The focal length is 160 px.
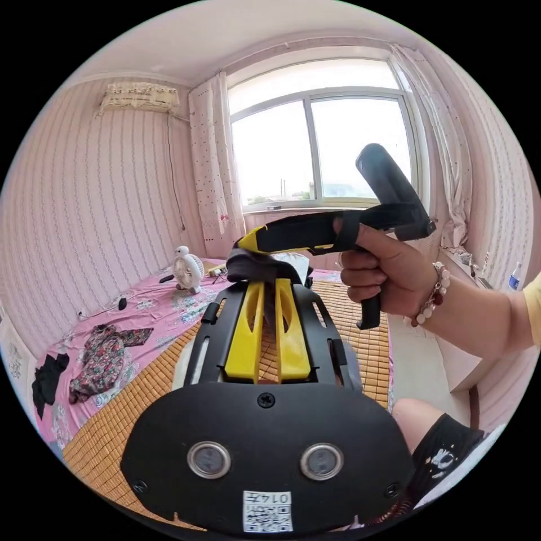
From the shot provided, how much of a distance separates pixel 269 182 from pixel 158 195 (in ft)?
4.08

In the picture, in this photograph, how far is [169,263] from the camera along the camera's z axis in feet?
5.24

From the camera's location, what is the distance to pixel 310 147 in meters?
1.24

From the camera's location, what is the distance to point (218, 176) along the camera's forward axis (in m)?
1.45

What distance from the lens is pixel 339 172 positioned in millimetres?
1279

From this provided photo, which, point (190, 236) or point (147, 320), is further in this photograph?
point (190, 236)

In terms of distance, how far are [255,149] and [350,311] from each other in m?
1.86

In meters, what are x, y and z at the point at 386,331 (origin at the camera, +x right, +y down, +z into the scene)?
(0.459, 0.228, 0.523)

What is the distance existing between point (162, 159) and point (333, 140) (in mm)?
1801

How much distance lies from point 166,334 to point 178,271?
47.3cm

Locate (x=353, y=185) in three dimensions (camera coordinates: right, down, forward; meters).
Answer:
(0.783, -0.882, 1.287)

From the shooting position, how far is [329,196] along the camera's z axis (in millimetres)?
1418

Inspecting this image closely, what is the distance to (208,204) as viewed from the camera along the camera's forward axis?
66.12 inches

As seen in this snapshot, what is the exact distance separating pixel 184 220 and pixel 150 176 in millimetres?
667

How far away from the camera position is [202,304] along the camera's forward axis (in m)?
0.86

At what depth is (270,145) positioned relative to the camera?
1.39 m

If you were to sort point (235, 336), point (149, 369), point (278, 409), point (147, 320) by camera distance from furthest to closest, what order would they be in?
point (147, 320), point (149, 369), point (235, 336), point (278, 409)

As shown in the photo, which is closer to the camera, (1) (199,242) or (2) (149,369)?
(2) (149,369)

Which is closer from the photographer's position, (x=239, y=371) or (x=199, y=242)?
(x=239, y=371)

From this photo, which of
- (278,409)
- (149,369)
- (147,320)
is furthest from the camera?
(147,320)

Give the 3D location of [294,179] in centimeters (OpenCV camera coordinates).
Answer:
(22.4, -99.9, 147.0)

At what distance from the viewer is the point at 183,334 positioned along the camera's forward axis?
65.1 centimetres

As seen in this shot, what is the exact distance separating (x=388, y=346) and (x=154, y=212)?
2.12 m
